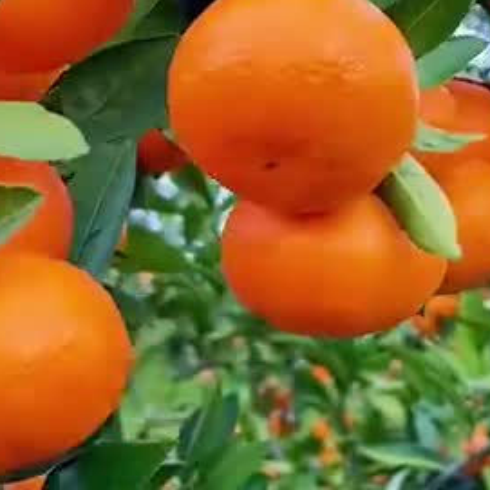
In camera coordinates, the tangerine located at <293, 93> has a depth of 0.60 metres.
